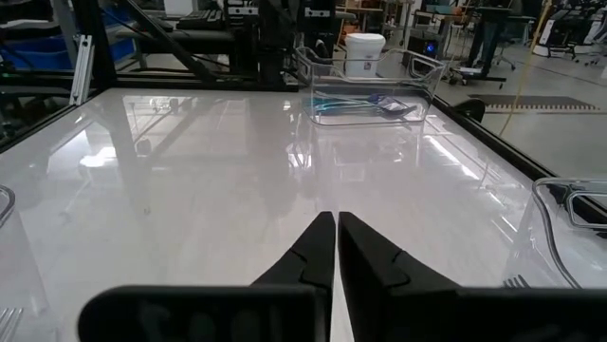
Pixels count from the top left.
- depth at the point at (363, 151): 49 centimetres
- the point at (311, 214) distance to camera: 34 centimetres
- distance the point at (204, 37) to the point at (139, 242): 101 centimetres
